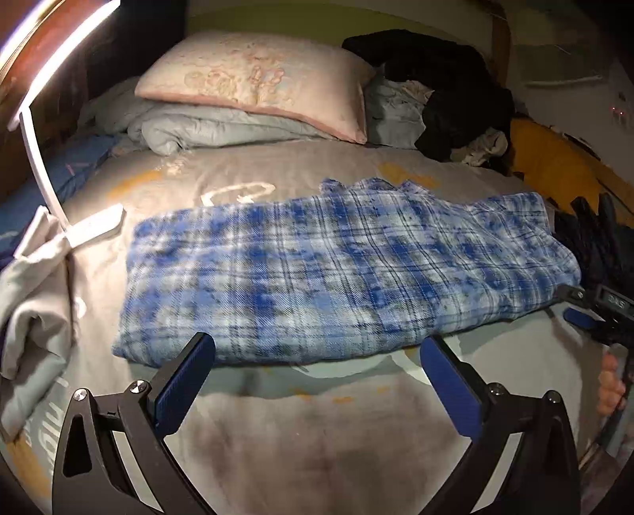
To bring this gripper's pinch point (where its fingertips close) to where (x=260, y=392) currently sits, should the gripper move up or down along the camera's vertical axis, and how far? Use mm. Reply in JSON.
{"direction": "down", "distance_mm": 57}

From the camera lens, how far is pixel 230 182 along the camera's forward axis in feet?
1.353

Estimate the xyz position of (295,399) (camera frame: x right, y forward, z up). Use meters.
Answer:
(-0.013, 0.154, -0.095)

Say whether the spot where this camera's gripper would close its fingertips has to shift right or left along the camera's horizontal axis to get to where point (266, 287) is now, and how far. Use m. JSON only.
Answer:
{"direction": "left", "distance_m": 0.037}

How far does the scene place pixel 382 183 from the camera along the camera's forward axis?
384 mm

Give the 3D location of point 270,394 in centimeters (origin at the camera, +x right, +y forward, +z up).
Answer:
(-3.1, 15.5, -9.2)

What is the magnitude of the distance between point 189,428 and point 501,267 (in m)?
0.343

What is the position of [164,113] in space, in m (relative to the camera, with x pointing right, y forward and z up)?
(-0.435, 0.505, 0.443)

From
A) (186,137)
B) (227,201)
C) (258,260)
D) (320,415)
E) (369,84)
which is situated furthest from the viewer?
(369,84)

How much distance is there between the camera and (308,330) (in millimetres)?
162

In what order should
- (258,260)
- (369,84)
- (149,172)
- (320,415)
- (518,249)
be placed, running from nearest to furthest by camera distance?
1. (320,415)
2. (258,260)
3. (518,249)
4. (149,172)
5. (369,84)

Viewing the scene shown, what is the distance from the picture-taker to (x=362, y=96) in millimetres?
548

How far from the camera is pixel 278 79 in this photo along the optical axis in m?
0.478

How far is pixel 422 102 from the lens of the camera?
631 millimetres

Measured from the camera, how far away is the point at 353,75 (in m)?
0.522

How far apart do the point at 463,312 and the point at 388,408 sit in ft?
0.337

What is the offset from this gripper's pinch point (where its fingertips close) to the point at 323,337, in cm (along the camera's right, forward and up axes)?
(0.7, 3.1, -1.5)

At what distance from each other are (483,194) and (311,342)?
514 millimetres

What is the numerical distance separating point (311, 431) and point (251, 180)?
1.330ft

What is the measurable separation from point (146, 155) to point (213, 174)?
35.0cm

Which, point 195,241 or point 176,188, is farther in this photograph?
point 176,188

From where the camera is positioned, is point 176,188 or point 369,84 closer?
point 176,188

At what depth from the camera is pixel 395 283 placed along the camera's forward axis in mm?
194

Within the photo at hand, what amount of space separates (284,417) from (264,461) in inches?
1.42

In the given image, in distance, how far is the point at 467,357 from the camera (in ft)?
0.561

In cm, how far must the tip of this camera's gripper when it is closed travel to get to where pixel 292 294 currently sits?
5.6

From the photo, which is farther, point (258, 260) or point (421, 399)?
point (258, 260)
